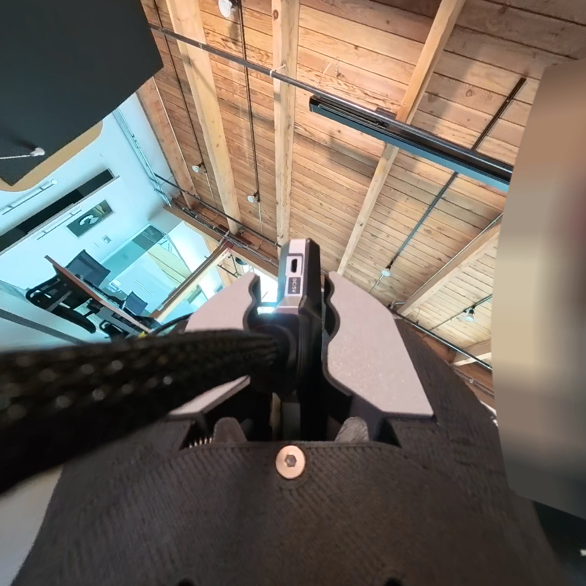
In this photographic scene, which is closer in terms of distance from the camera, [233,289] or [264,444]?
[264,444]

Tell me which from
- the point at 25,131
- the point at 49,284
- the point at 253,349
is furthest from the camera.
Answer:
the point at 49,284

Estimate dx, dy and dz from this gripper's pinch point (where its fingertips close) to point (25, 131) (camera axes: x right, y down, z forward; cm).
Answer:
(-40.1, -23.3, 22.6)

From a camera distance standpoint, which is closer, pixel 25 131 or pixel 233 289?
pixel 233 289

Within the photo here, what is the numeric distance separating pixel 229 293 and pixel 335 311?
0.046 meters

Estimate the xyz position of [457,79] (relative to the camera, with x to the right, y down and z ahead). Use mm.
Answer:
(1239, -1605, 1851)

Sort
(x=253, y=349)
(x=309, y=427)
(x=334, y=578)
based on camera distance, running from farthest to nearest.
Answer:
(x=309, y=427) > (x=253, y=349) > (x=334, y=578)

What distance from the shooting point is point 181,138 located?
14.131 feet

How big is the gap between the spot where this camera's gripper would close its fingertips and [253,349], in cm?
7.5

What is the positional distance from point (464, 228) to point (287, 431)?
326.2cm

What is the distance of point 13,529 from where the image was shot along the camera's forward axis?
5.57 inches

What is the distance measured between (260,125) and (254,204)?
1.507 meters

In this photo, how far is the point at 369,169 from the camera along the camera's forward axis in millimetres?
2779

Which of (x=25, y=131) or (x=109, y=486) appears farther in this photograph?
(x=25, y=131)

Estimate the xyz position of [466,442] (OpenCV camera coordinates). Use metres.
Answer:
(0.040, 0.034, 0.056)

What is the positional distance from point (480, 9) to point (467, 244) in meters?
1.918

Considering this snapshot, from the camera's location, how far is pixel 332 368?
0.073 metres

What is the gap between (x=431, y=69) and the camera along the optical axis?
5.884ft

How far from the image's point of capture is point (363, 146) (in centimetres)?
262.1

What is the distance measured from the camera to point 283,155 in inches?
118.89

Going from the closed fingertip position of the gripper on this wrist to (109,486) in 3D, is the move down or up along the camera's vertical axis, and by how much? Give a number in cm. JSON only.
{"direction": "down", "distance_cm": 4.8}

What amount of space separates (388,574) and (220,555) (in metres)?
0.026

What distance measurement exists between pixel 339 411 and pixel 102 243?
6231mm

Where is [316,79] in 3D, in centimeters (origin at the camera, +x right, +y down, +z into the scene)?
(22.6, -208.6, 240.6)

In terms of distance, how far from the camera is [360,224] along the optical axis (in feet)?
10.092

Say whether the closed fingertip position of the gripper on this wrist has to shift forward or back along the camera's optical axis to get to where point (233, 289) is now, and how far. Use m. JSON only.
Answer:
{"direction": "back", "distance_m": 0.033}

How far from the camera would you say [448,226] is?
2.741 meters
